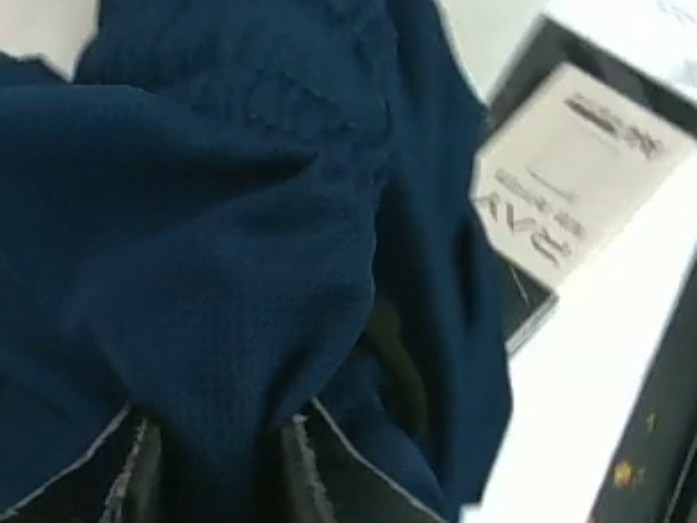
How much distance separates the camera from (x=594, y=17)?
390 millimetres

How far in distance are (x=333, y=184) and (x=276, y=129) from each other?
0.043ft

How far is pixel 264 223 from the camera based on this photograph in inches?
5.22

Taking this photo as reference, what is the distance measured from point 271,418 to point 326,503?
33mm

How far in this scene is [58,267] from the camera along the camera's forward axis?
148 mm

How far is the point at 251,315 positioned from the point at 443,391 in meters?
0.123

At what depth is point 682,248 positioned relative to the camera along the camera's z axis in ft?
1.174

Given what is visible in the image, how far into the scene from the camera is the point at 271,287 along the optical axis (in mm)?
128

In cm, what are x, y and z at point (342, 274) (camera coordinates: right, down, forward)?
(-0.1, 0.2, 13.5)

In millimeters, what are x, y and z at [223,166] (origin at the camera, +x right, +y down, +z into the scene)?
(-19, -15, 138)

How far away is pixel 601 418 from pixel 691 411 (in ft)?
0.110

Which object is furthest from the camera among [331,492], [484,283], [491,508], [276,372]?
[491,508]

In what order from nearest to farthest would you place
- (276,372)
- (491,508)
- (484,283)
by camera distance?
(276,372), (484,283), (491,508)

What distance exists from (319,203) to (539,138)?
23.4 cm

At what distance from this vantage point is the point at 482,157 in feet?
1.161

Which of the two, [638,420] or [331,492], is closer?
[331,492]

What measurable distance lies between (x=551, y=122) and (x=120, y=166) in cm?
24.8

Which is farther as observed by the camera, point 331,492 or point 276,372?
point 276,372

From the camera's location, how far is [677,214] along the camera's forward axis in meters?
0.361

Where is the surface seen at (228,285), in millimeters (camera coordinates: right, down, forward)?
(-17, 3, 126)

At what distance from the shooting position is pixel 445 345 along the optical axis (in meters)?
0.238

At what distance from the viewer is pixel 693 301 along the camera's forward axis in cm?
35.5

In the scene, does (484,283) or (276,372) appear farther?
(484,283)
